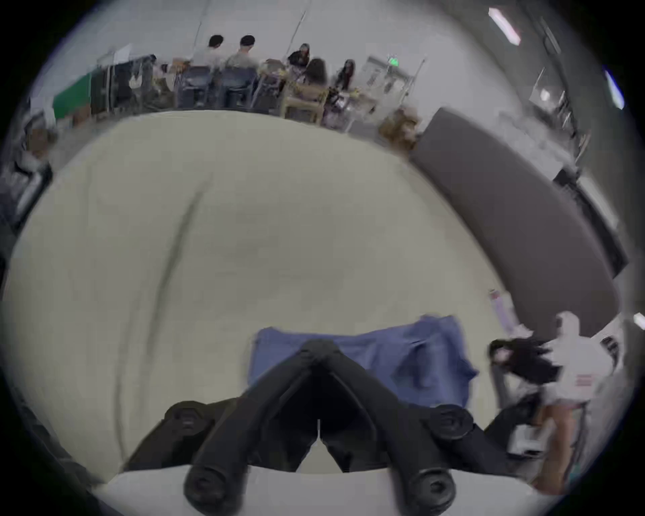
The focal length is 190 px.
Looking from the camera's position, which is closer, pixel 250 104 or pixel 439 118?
pixel 439 118

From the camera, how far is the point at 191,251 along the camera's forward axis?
28.5 centimetres

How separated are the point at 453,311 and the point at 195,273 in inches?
21.28

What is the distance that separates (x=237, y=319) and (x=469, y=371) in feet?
1.246

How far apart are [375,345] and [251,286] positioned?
0.211m

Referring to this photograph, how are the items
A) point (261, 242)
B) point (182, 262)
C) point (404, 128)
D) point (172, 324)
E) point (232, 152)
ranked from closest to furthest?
point (172, 324)
point (182, 262)
point (261, 242)
point (232, 152)
point (404, 128)

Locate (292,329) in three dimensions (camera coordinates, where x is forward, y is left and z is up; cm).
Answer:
(26.4, 4.4, -10.3)

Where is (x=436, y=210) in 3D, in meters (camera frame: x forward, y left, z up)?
(0.704, -0.485, 0.206)

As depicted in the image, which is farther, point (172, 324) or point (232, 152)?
point (232, 152)

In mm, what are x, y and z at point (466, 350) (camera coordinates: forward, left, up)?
(320, -326, -207)

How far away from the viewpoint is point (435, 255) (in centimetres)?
49.2

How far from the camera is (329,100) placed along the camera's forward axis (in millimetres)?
3246

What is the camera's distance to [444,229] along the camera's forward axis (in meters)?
0.619

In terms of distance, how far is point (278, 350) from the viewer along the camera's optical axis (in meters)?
0.230

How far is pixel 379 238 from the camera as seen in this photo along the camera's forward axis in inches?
17.85

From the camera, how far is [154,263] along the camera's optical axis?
24.5 centimetres

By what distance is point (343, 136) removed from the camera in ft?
3.293

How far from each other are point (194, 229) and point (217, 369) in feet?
0.842

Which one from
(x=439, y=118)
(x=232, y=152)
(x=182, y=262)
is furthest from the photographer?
(x=439, y=118)

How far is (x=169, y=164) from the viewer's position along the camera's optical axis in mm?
407

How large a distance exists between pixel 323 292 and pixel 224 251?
186mm

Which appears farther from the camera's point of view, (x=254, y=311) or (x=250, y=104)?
(x=250, y=104)

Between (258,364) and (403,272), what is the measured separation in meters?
0.345
